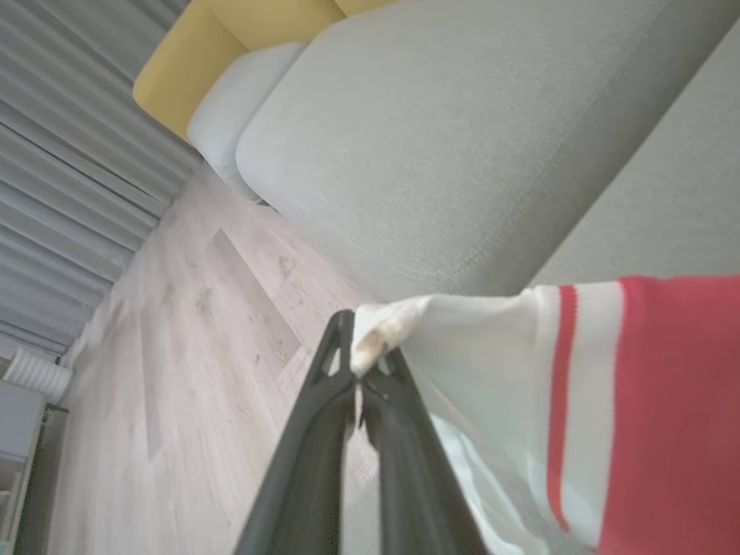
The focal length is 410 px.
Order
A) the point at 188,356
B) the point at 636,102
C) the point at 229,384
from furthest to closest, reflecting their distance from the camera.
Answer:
the point at 188,356 > the point at 229,384 > the point at 636,102

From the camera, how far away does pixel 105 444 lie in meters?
1.69

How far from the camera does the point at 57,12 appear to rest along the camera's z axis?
8.043 ft

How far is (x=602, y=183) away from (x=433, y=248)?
0.621 ft

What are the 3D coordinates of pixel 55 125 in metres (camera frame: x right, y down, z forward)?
(-2.118, -1.025, 2.637)

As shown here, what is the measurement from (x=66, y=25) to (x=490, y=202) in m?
3.29

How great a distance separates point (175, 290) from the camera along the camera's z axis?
2057 millimetres

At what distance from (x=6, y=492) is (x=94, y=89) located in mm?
2480

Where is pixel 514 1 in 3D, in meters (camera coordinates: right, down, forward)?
(0.203, -0.388, 0.577)

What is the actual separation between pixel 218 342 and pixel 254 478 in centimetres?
60.8

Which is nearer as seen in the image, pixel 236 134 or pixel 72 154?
pixel 236 134

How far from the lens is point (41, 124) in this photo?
259.7 cm

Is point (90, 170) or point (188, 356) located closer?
point (188, 356)

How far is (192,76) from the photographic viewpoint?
2.27 metres

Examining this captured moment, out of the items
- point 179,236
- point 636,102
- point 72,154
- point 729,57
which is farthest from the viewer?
point 72,154

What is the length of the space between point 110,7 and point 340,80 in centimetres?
272.1

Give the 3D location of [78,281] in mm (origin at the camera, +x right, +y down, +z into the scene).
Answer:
(-2240, 27, 3007)

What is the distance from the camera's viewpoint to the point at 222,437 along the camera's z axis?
115.3cm

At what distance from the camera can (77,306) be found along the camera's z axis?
305.7 centimetres

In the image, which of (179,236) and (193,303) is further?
(179,236)

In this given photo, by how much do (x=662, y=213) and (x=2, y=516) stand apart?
2.54 metres

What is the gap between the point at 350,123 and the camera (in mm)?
722

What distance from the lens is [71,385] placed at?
2533 mm
